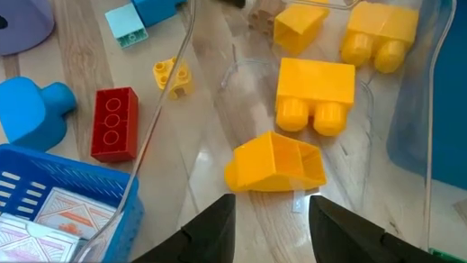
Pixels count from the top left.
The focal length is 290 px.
Q: To help someone find the red brick at 116,123, should I tell them to look left of the lavender die at 3,19 in the image?
A: no
Q: Which has less clearance from the photo's top edge, the red brick at 116,123 or the lavender die at 3,19?
A: the lavender die
Q: After rotating the photo 90 degrees clockwise, is the red brick at 116,123 lower or higher than the lavender die at 3,19?
A: lower
